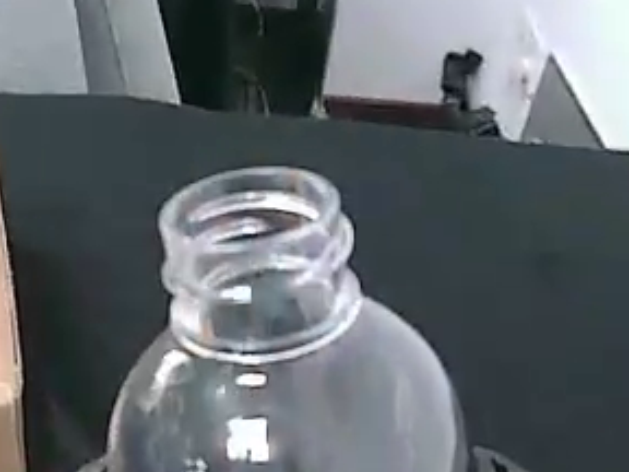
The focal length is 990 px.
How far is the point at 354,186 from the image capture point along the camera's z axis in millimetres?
437

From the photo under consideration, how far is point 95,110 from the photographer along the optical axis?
1.529 feet

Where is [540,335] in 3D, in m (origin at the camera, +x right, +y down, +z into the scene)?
(0.085, 0.037, 0.369)

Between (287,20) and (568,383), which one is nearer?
(568,383)

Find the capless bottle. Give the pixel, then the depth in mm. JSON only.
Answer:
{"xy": [280, 431], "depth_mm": 108}

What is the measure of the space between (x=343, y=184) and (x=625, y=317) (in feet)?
0.437

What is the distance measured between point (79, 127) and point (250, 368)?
36.5cm

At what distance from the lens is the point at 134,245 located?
39.1 cm

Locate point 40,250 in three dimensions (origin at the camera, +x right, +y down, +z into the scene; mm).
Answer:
(-105, 6, 383)

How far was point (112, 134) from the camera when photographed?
452mm

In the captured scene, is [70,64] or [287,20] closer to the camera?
[70,64]

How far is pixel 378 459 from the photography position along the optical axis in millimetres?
109

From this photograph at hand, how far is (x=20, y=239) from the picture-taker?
387 mm

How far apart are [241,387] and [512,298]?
0.950 ft

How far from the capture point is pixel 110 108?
0.469 metres

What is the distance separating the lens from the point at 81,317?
0.356 meters

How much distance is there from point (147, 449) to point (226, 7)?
1.458 metres

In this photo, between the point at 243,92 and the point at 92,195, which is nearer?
the point at 92,195
